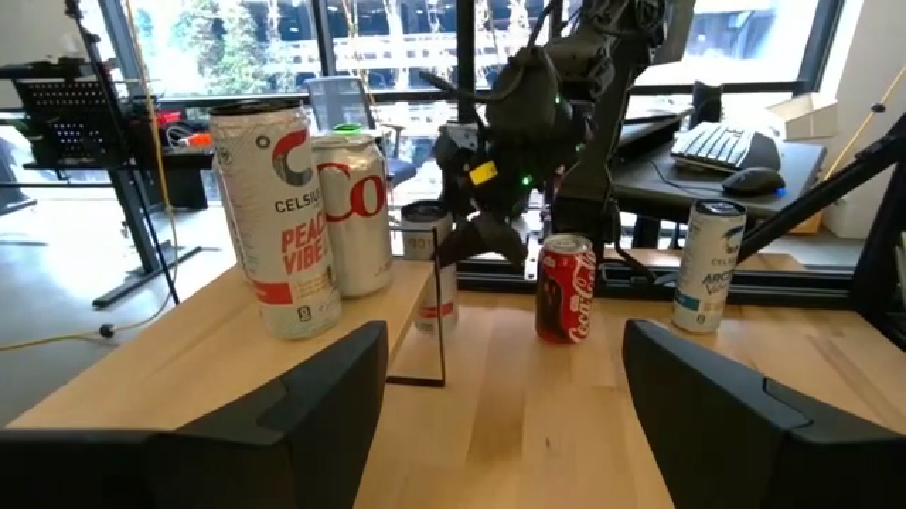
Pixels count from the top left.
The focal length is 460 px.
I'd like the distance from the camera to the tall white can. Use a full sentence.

Looking through the camera, the tall white can is about 0.280 metres away.

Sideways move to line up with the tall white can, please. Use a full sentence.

Compared with the fingertips, the tall white can sits off to the side by 0.123 metres to the left.

